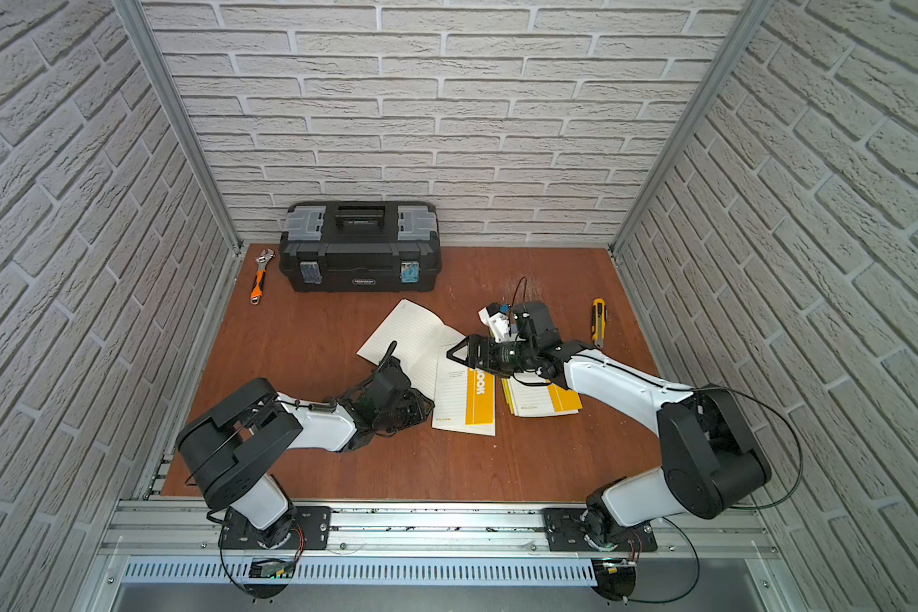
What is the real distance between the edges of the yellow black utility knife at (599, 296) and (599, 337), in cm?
11.7
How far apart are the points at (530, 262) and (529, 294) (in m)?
0.13
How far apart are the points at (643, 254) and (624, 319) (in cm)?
22.8
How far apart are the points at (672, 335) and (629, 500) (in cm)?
57.2
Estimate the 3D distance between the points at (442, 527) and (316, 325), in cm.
54.2
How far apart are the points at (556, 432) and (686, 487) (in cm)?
43.3
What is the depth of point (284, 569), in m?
0.72
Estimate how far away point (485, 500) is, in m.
0.79
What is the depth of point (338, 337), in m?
1.03
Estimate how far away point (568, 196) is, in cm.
113.2
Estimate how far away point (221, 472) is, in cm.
44.2
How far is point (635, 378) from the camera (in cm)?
54.6
